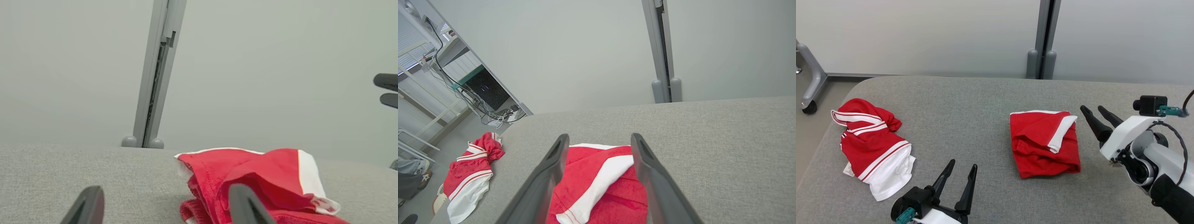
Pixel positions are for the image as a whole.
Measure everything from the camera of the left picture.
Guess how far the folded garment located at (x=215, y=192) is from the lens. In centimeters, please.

The folded garment located at (x=215, y=192) sits about 24.4 centimeters away.

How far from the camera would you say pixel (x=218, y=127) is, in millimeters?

Close to 865 millimeters.

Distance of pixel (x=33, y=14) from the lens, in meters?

I'd say 0.608 meters.

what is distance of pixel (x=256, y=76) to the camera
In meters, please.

I'd say 0.847 meters.

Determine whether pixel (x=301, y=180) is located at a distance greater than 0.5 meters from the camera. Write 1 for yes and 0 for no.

0

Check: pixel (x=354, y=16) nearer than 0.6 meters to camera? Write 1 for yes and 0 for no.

0

